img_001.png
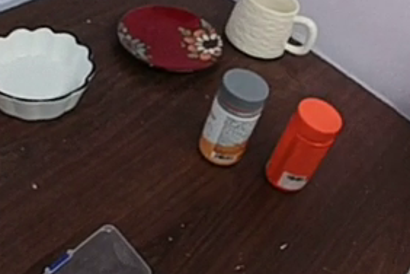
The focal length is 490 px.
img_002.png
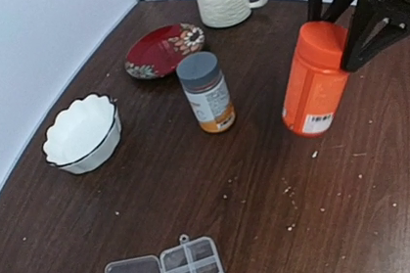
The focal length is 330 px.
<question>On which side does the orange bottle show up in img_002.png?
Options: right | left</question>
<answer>right</answer>
